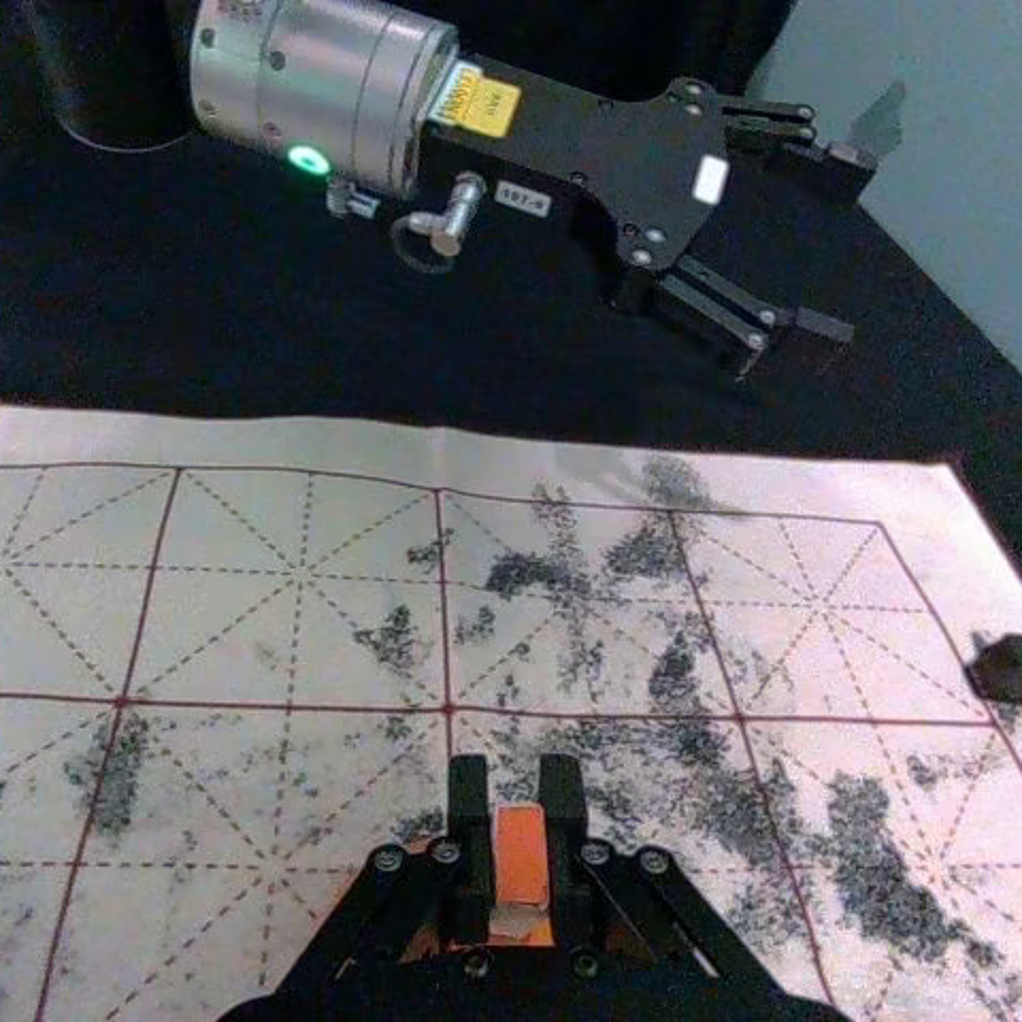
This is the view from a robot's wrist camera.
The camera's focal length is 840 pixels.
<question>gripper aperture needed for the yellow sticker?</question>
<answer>23 mm</answer>
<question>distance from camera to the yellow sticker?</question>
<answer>267 mm</answer>
